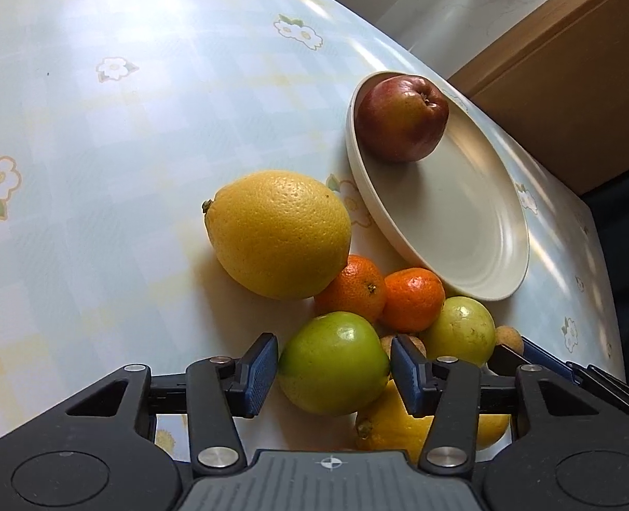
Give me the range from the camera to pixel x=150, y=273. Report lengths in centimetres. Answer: ~16.1 cm
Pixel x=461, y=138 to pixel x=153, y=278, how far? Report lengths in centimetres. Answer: ~29.7 cm
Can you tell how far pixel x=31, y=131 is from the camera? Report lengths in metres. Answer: ~0.147 m
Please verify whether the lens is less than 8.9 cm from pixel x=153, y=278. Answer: Nope
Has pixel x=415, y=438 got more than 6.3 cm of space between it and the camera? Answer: Yep
